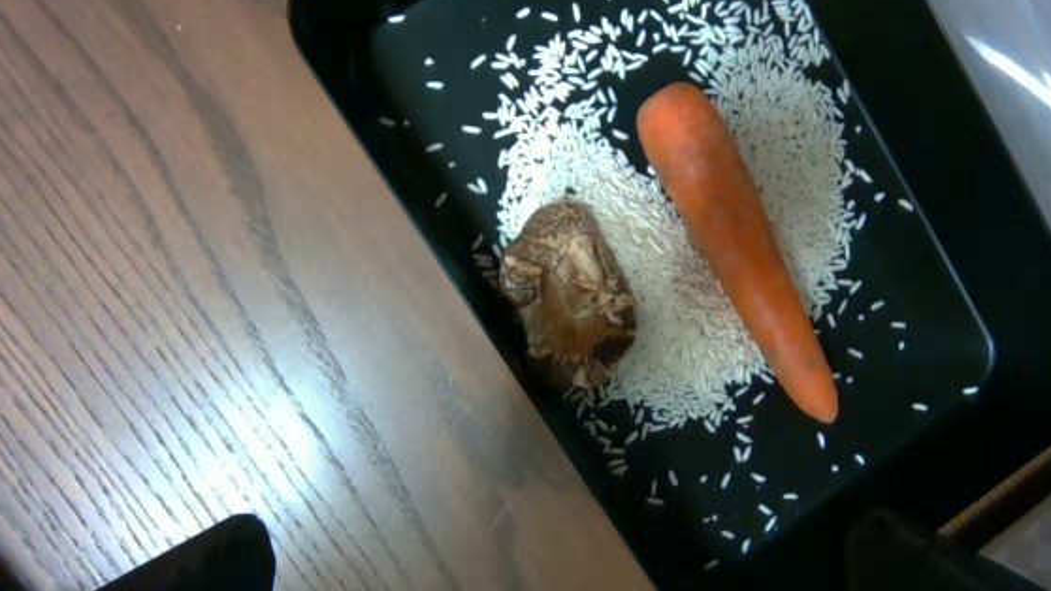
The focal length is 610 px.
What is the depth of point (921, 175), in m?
0.243
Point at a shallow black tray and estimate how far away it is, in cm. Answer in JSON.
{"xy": [1002, 334], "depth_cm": 25.3}
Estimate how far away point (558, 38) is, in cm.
22.7
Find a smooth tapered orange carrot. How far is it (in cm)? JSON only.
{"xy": [690, 145], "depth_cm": 20.9}
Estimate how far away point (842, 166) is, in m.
0.245
